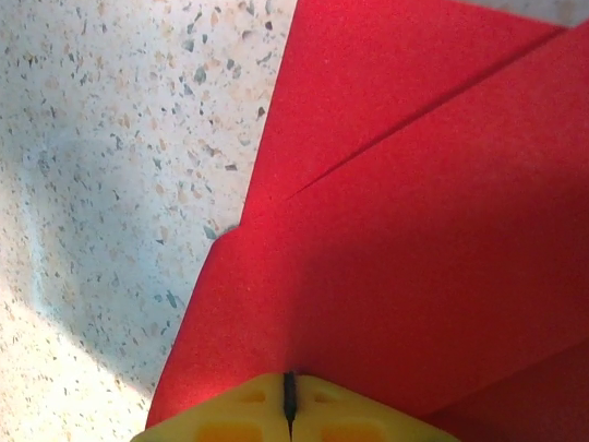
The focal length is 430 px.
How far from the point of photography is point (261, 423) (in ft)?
0.222

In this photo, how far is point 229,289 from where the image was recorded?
0.098 m

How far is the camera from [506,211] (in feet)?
0.202

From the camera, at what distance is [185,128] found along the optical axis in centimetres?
9.9

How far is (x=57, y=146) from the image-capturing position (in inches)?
5.38

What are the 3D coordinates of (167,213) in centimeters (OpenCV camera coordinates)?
(-3.3, -0.2, 10.9)

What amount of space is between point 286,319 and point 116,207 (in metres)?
0.065

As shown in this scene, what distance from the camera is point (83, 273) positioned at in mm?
142

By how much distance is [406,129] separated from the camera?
2.63 inches

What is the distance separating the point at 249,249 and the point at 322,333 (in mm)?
24

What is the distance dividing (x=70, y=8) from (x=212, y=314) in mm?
93

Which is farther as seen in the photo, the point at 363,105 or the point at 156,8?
the point at 156,8

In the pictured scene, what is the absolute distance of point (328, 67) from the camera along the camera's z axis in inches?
2.89

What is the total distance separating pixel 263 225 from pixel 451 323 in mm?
40

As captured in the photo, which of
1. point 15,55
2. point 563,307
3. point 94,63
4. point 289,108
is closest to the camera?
point 563,307

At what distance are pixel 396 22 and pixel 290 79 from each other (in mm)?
21

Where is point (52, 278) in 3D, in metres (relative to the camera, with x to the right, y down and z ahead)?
(-0.091, 0.022, 0.157)

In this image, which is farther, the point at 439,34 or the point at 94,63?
the point at 94,63

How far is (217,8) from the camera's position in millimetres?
87

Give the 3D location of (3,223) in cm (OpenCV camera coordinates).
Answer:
(-12.3, 0.1, 17.6)

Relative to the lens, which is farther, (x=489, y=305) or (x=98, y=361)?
(x=98, y=361)

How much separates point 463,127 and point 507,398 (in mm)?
42

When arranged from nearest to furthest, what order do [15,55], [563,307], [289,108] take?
[563,307]
[289,108]
[15,55]
